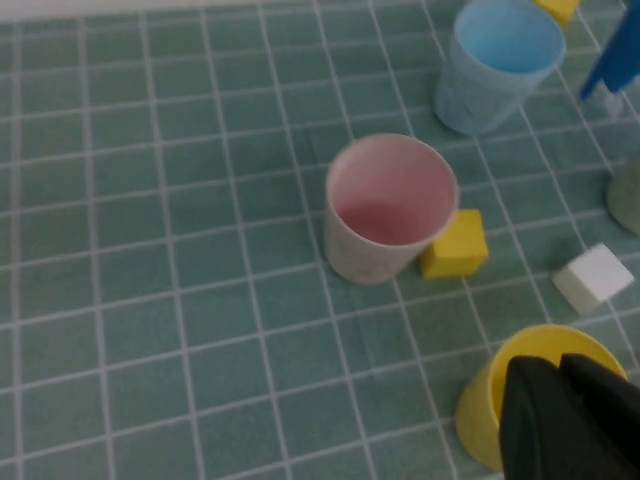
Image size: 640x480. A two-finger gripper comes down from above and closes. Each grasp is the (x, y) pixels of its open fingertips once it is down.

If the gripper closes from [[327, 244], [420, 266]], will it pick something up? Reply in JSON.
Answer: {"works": false, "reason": "too_narrow"}

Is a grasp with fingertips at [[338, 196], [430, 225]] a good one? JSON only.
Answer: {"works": false, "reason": "too_narrow"}

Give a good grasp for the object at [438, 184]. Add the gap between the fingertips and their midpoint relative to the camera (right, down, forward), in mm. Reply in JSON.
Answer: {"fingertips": [[314, 186], [456, 236]], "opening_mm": 90, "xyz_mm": [37, -22, 365]}

